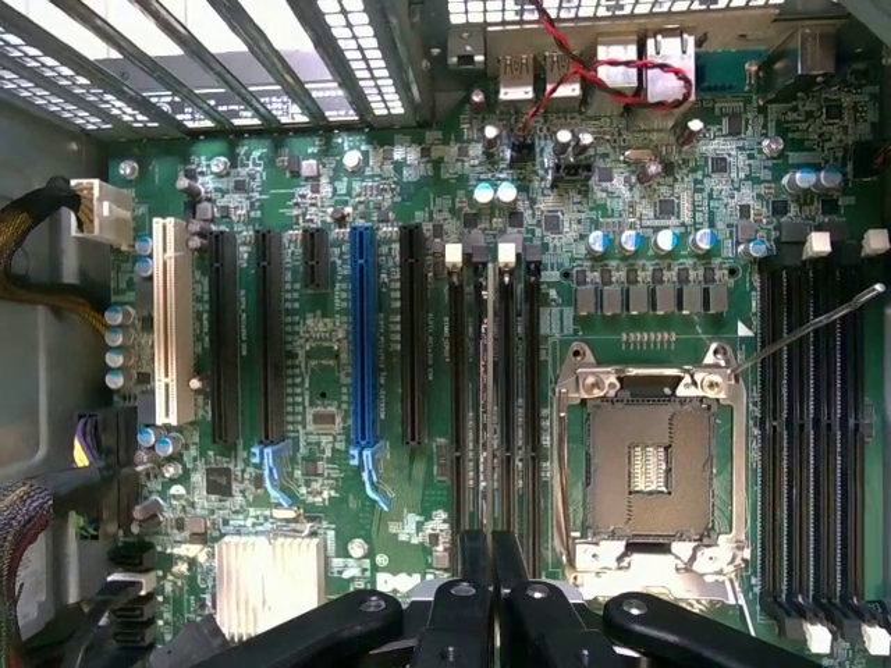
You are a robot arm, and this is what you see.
1. Suppose the ram and the empty CPU socket swapped spots. In the image, which side of the ram would the empty CPU socket then be on: right or left?
left
2. If the image centre were the origin and the x-axis pointed left, would the empty CPU socket's x value be positive or negative?
negative
